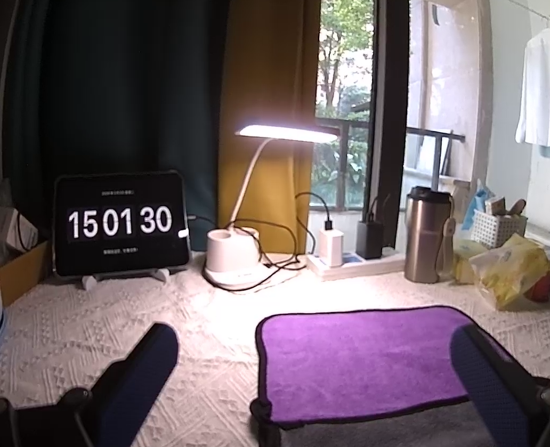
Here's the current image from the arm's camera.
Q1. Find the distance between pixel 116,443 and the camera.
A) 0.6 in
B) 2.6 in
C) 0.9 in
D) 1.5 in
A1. B

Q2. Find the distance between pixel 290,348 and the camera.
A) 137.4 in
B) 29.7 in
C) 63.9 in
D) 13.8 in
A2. D

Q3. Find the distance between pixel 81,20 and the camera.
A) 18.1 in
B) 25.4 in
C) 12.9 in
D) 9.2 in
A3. A

